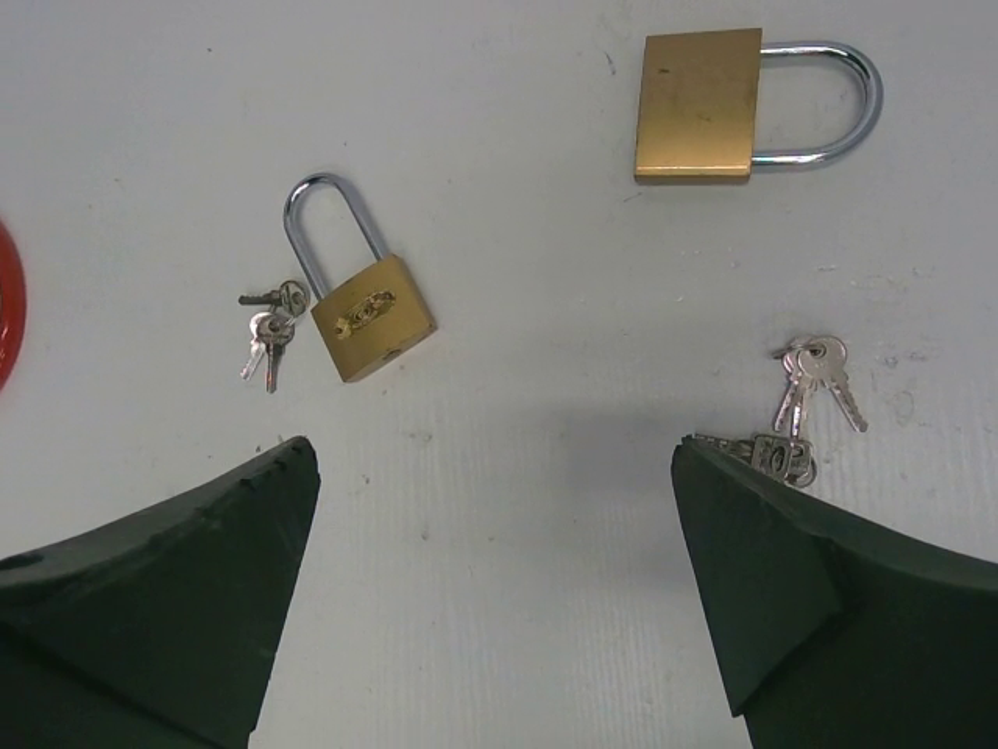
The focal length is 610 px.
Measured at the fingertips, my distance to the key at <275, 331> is 0.233 m.
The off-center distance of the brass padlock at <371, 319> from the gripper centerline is 0.065 m left.
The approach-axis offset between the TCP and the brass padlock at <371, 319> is 0.138 m.
